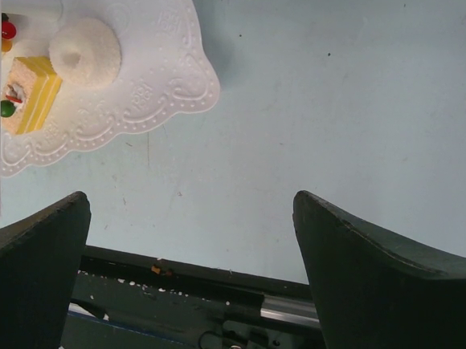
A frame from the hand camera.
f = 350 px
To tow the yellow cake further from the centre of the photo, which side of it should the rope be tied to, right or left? Left
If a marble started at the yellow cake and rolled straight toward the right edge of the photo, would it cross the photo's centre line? Yes
